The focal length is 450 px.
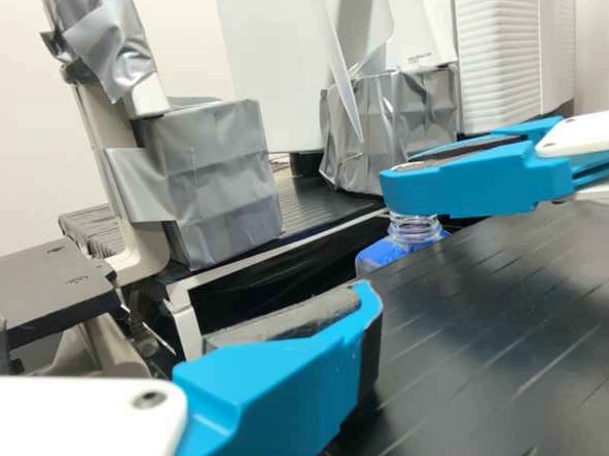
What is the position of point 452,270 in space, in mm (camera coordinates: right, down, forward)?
(83, 24, 252)

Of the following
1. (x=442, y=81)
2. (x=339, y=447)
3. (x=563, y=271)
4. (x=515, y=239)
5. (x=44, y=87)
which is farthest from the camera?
(x=44, y=87)

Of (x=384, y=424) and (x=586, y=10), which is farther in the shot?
(x=586, y=10)

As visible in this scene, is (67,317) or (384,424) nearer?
(384,424)

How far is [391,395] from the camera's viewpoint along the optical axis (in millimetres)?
159

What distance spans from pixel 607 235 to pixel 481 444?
194mm

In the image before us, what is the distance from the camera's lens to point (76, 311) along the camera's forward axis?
0.789 feet

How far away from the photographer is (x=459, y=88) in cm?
44.5

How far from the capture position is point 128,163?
0.300 meters

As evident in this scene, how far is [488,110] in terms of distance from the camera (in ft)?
1.506

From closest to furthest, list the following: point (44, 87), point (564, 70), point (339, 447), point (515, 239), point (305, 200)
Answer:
point (339, 447) → point (515, 239) → point (305, 200) → point (564, 70) → point (44, 87)

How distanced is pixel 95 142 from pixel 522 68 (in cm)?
42.9

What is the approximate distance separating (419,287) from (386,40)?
1.019 ft

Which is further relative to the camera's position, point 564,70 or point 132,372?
point 564,70

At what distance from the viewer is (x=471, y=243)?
286 millimetres

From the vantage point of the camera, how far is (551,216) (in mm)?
312

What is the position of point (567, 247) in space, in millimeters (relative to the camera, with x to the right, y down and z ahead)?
(152, 11, 258)

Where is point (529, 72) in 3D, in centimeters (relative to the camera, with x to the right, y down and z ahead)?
(24.8, -17.3, 50.0)

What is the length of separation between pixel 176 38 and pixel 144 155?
2.568 feet

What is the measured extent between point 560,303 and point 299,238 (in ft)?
0.710

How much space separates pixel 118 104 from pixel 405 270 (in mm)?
215

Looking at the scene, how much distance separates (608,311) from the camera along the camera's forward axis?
0.617 feet

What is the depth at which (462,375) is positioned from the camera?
163 mm
